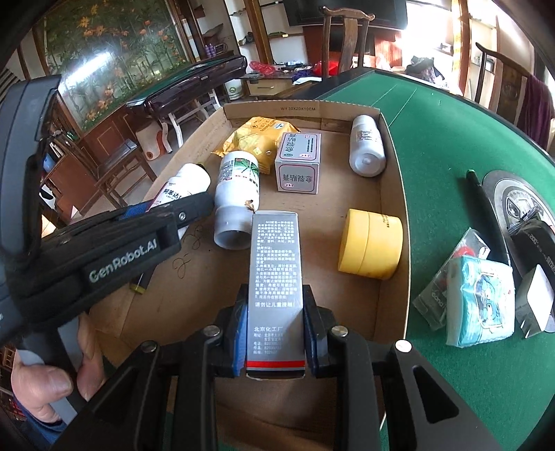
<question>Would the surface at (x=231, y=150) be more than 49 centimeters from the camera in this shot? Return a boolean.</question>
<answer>False</answer>
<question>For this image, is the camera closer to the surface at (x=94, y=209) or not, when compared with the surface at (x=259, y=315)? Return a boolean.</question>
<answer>False</answer>
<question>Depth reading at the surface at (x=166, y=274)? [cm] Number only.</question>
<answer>16.0</answer>
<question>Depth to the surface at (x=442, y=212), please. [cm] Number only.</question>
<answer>15.2</answer>
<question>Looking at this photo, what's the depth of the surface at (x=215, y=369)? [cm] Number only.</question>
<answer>6.3</answer>
